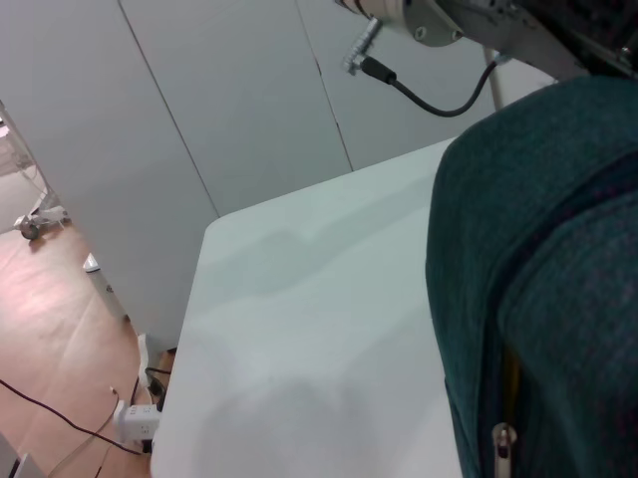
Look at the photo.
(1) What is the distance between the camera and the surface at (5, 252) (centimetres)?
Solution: ~343.2 cm
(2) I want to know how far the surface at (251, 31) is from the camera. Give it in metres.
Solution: ~1.362 m
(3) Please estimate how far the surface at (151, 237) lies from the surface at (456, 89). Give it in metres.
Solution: ~0.879 m
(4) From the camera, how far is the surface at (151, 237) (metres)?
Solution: ~1.638 m
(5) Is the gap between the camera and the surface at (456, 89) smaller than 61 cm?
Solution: no
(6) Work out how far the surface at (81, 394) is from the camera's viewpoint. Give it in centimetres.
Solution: ~200.2 cm
